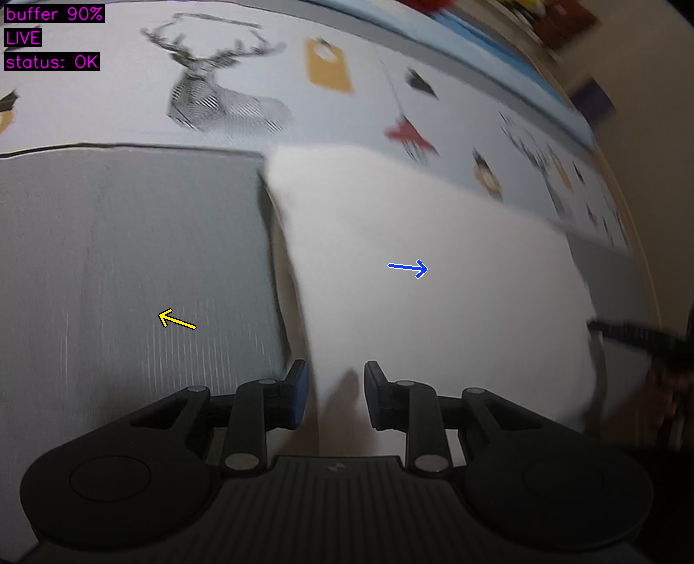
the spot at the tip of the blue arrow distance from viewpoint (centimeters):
26.3
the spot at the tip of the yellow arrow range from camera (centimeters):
18.2
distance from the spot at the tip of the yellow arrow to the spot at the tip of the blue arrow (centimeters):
20.4
